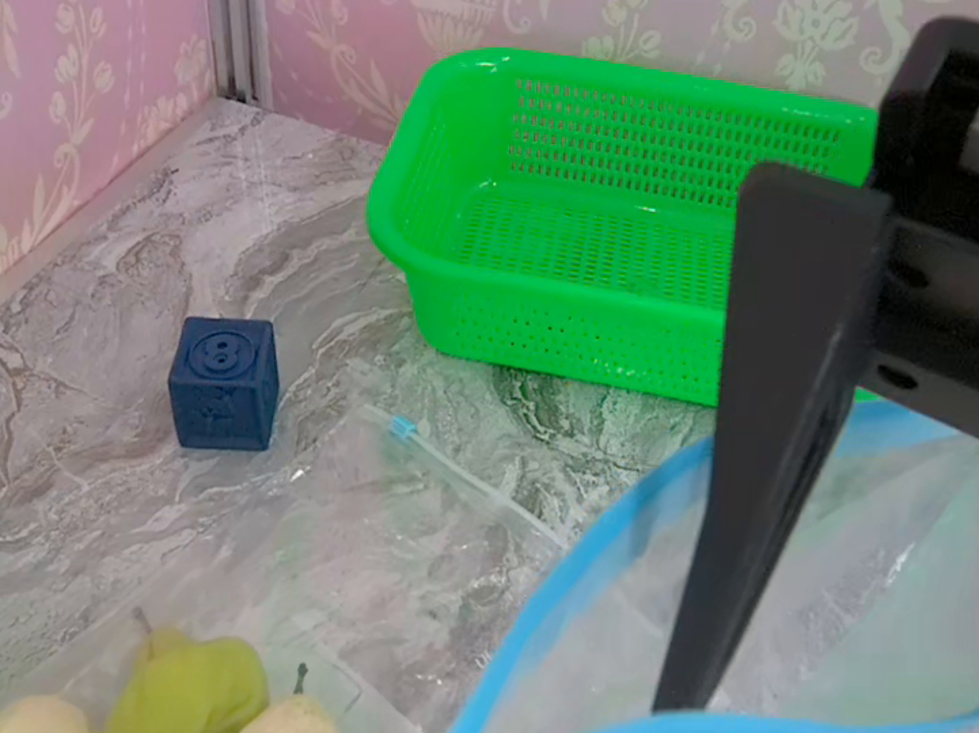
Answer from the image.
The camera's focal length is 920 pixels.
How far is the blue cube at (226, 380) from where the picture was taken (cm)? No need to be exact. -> 52 centimetres
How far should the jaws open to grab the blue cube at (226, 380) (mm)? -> 62 millimetres
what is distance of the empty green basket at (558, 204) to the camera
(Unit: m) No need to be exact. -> 0.73 metres
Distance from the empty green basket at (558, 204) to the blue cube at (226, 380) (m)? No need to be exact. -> 0.33 metres
